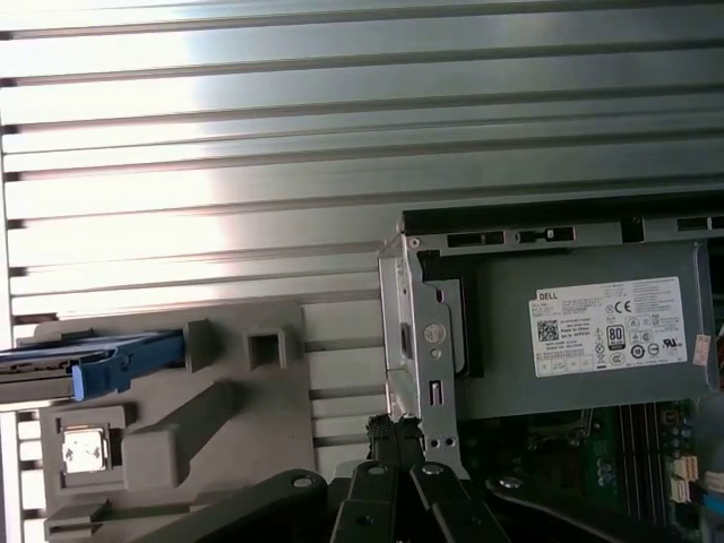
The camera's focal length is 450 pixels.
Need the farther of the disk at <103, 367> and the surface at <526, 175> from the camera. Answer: the surface at <526, 175>
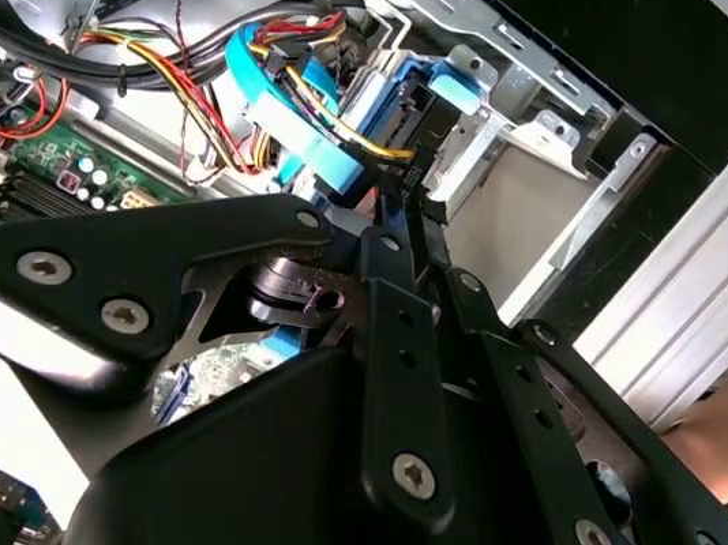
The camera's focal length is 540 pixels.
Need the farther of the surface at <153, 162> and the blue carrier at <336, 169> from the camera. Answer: the surface at <153, 162>
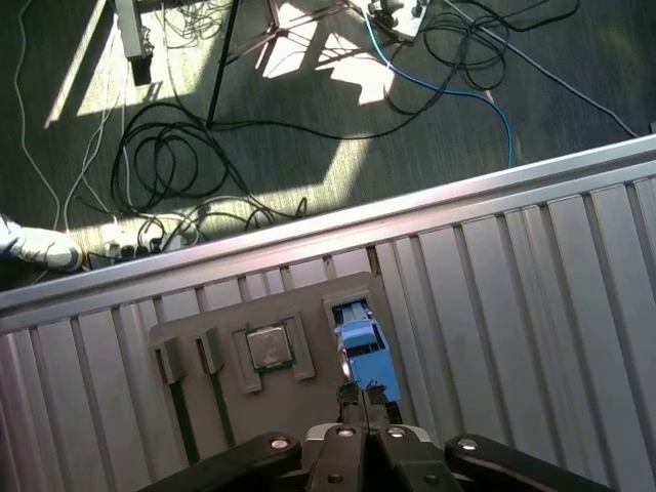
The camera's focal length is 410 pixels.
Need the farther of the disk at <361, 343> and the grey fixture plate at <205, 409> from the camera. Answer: the grey fixture plate
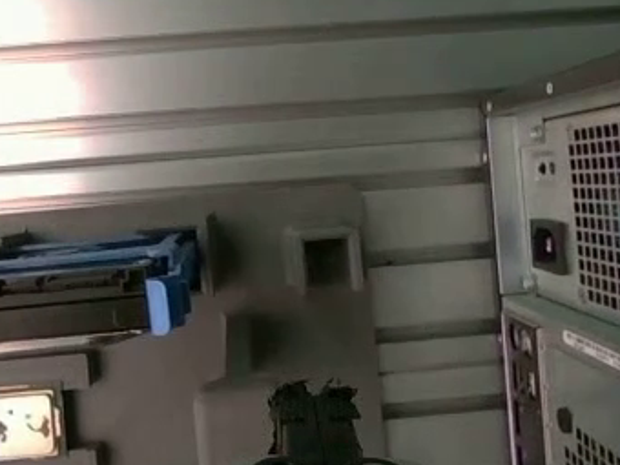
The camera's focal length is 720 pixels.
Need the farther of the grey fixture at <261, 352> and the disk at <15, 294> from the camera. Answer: the grey fixture
